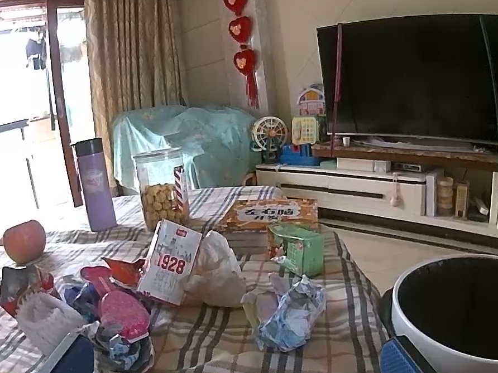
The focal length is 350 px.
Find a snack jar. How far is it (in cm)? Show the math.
Pixel: (161, 170)
Endpoints: (140, 193), (188, 185)
Size in pixels = sqrt((188 - 140)^2 + (193 - 185)^2) = 49 px
Real size: about 9.5 cm
Distance from the camera = focal length * real size / size in pixels = 350 * 9.5 / 49 = 67.9 cm
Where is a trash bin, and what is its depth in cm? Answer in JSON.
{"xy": [489, 321], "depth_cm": 32.8}
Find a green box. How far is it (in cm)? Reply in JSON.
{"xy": [303, 245], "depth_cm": 39.3}
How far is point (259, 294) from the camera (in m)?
0.308
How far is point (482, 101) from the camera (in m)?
1.294
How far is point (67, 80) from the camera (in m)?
2.548
